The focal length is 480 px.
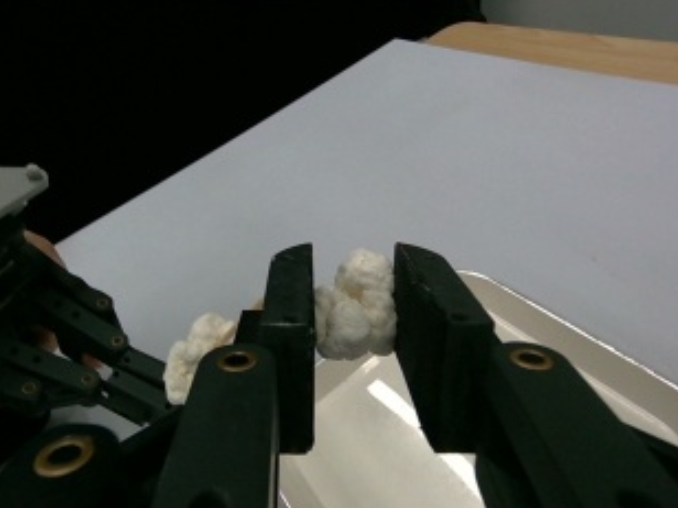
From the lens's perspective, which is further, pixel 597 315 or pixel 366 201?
pixel 366 201

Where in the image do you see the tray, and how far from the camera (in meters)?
(593, 361), 0.219 meters

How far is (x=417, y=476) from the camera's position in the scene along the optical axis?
0.21 metres

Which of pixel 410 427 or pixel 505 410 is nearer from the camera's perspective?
pixel 505 410

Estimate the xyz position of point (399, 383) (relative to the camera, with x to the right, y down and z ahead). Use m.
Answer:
(0.031, 0.067, 0.248)

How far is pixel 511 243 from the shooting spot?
0.30 metres

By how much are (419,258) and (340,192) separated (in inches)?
11.68

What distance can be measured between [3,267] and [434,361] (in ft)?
0.65

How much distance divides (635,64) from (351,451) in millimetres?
390

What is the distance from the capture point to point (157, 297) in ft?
1.19

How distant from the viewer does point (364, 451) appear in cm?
22.7

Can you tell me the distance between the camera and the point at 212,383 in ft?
0.21

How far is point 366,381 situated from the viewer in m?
0.25

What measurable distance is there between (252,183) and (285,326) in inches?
15.04

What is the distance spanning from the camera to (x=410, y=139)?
0.41 metres

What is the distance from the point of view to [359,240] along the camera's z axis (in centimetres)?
34.0

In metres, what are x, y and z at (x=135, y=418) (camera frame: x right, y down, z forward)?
(-0.089, 0.072, 0.204)

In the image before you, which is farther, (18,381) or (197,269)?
(197,269)
